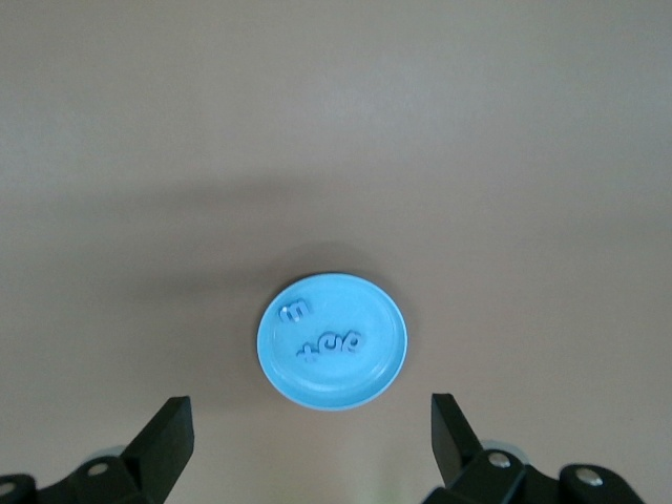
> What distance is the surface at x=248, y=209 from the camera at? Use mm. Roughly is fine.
509 millimetres
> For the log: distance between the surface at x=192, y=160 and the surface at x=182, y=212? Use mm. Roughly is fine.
67 millimetres
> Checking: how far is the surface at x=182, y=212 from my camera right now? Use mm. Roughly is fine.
507 millimetres
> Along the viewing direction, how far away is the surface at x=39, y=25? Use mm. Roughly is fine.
447 millimetres
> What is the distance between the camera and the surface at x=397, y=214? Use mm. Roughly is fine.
518 millimetres
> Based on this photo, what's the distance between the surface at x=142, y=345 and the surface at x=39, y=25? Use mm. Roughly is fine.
397 millimetres
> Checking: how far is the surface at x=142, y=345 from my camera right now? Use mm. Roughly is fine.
550 millimetres
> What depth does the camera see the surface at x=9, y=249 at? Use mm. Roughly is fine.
508 millimetres
